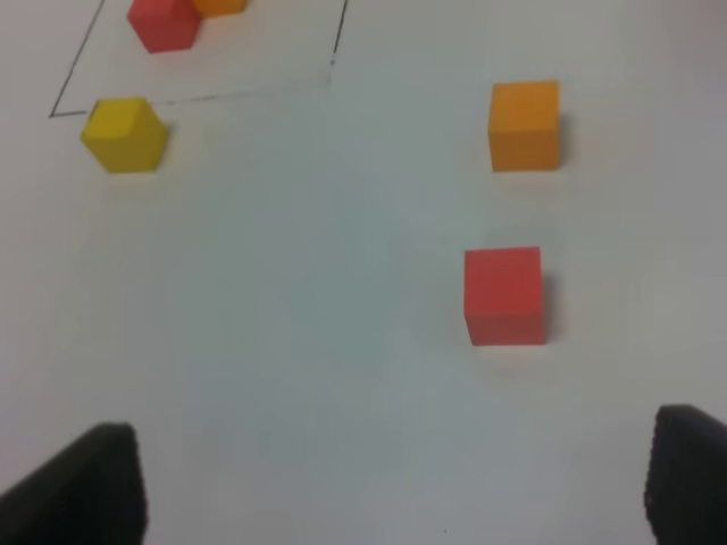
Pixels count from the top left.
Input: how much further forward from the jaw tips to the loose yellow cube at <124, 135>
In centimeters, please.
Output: 39.7 centimeters
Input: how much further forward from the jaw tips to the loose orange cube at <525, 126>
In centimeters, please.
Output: 31.3 centimeters
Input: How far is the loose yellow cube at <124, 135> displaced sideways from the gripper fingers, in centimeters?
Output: Left: 16.1 centimeters
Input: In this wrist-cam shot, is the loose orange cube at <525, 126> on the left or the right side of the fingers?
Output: Right
